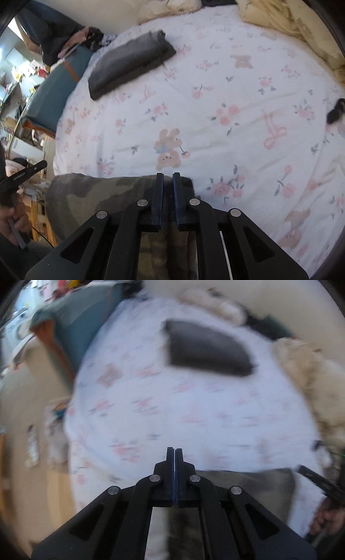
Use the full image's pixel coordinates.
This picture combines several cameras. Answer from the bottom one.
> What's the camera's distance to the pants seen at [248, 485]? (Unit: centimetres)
17.9
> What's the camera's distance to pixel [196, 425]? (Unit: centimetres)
27.2
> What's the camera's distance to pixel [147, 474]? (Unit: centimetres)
20.7
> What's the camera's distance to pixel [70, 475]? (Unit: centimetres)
17.1
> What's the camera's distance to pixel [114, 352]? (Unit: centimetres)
30.5
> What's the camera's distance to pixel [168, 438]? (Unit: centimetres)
24.7
